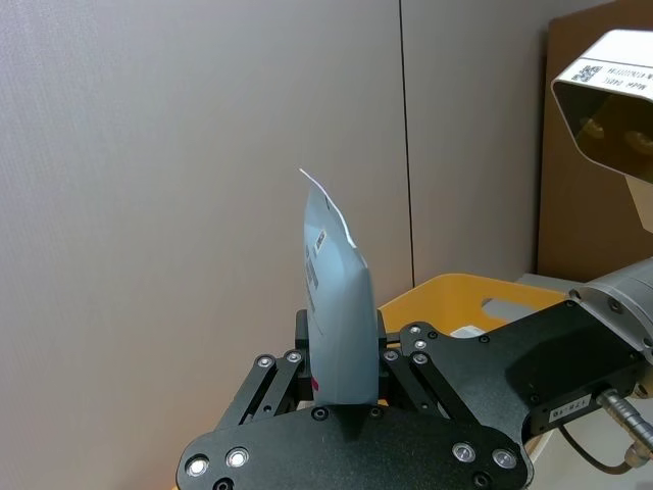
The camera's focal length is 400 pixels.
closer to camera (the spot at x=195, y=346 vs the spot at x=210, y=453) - The spot at x=210, y=453.
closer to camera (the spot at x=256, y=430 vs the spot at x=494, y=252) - The spot at x=256, y=430.
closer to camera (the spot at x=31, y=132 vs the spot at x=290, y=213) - The spot at x=31, y=132.
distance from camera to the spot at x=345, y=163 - 45.8 cm.
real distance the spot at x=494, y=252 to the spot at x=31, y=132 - 72.4 cm.
